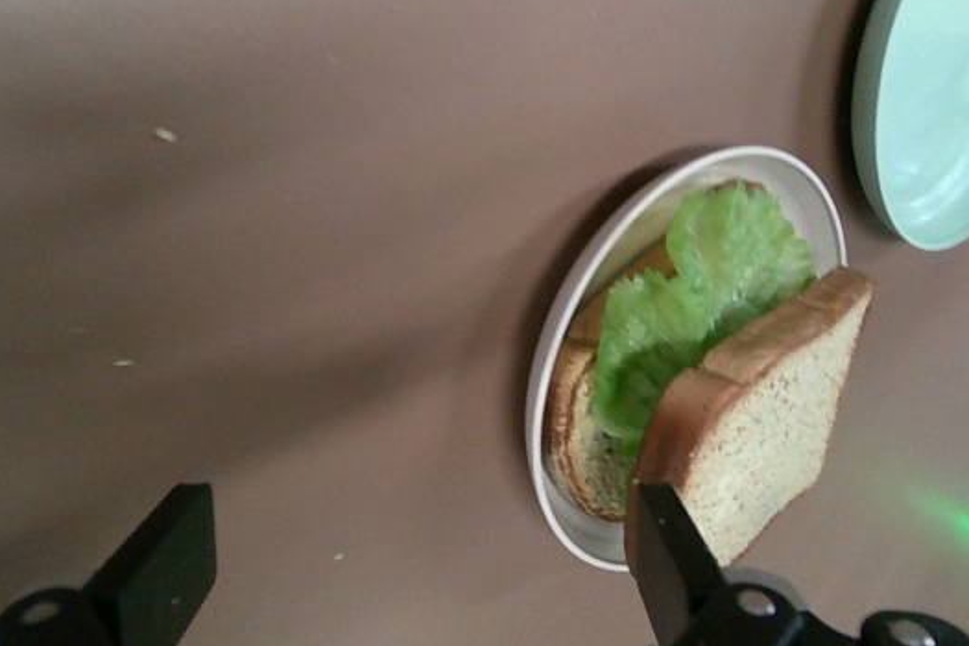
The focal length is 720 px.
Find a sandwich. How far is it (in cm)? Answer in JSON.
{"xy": [702, 368], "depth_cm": 27.0}
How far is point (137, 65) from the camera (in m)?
0.19
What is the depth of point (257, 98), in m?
0.21
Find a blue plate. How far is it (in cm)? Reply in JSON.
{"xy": [957, 63], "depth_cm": 40.1}
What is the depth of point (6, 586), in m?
0.20
